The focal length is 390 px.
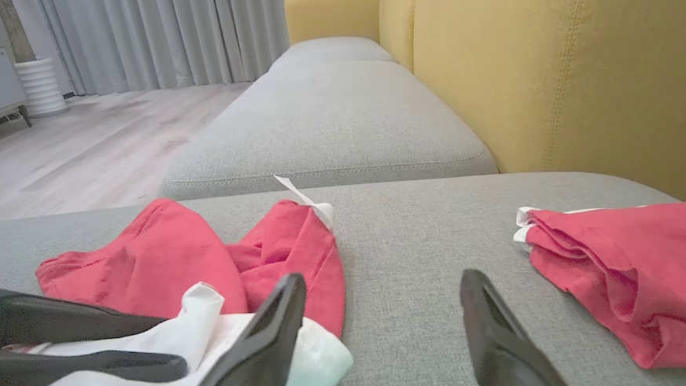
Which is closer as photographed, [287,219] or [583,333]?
[583,333]

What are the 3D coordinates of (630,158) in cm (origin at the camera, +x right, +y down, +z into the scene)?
(41.8, -5.3, 54.0)

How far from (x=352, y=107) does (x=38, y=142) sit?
2286mm

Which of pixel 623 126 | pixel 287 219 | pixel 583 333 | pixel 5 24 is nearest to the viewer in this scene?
pixel 583 333

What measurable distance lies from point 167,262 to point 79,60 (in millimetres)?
4112

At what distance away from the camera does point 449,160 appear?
619mm

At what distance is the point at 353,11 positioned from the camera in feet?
8.738

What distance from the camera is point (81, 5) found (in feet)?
11.327

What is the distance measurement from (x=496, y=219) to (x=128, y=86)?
13.120 ft

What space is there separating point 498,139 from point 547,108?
132mm

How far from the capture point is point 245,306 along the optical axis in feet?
0.719

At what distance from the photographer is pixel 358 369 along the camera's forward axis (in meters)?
0.196

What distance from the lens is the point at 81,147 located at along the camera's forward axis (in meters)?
2.161

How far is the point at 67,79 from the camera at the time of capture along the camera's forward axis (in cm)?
363.3

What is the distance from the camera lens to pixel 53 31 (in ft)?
11.526

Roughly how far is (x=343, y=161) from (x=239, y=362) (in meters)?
0.551

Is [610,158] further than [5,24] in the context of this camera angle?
No

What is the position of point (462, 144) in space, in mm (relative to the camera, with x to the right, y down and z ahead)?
(201, -81, 654)

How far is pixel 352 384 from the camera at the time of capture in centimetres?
18.7

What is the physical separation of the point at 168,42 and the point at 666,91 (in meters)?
3.744

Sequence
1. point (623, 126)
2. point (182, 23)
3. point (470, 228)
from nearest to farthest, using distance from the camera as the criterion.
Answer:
point (470, 228), point (623, 126), point (182, 23)

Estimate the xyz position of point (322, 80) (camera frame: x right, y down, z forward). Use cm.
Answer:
(-5.2, -30.0, 111.6)

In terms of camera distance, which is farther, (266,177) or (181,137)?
(181,137)
